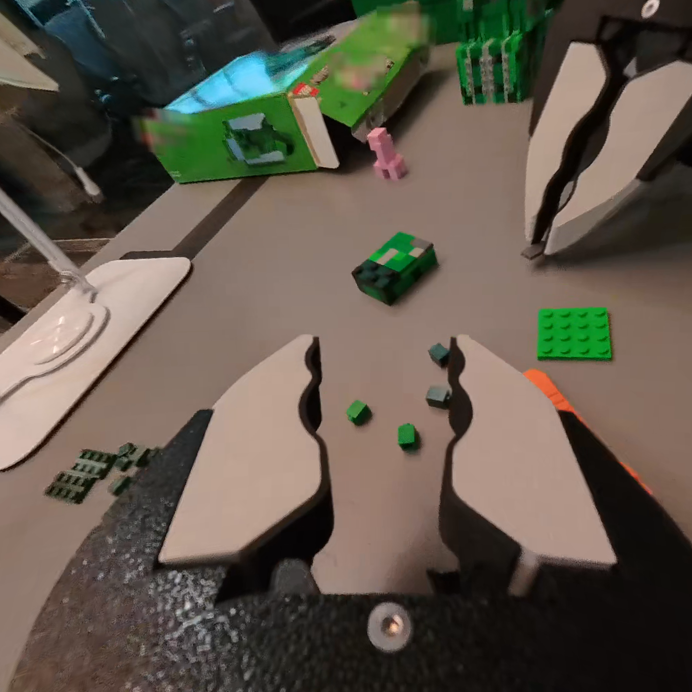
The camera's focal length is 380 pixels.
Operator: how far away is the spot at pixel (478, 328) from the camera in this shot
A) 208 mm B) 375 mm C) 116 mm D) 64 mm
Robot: A
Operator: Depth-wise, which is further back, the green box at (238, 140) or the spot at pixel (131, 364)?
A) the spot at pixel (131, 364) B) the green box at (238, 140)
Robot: B
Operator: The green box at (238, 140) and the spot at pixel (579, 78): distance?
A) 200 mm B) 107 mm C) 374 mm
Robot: C
